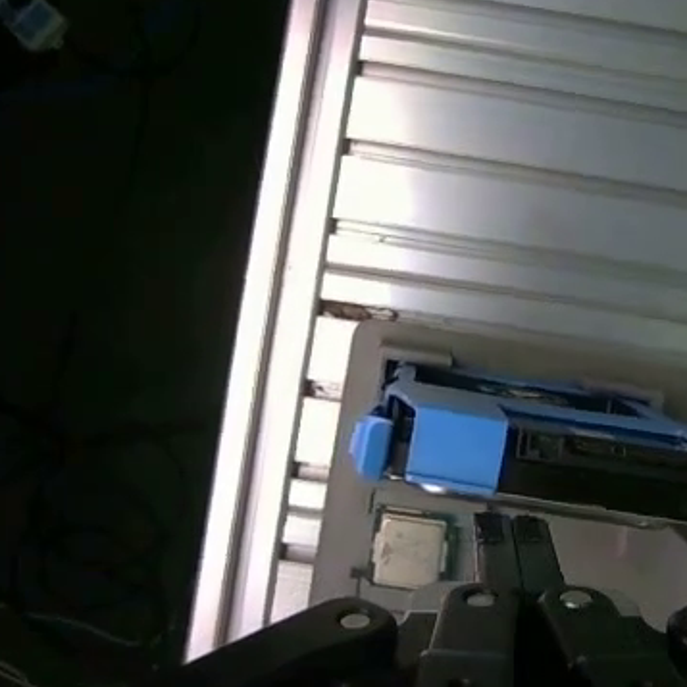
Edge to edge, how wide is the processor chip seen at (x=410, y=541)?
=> 3.4cm
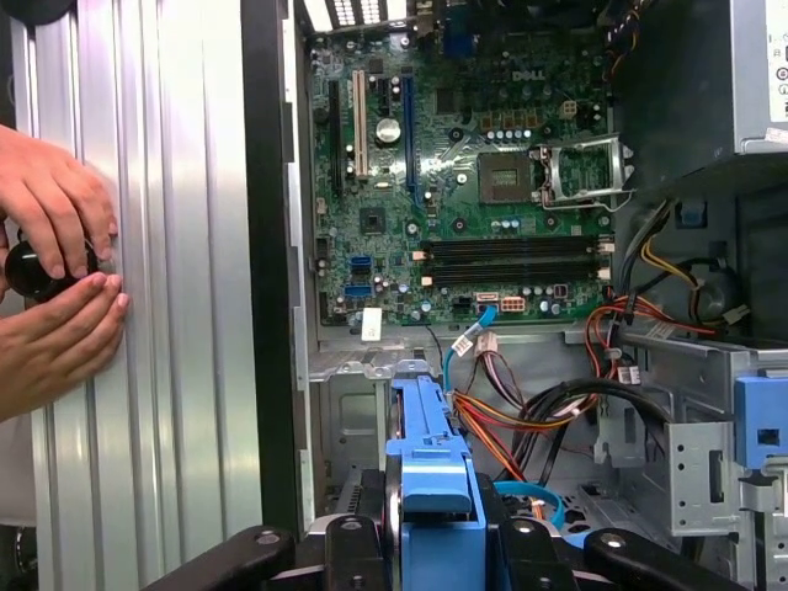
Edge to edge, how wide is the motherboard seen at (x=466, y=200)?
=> 24.3cm
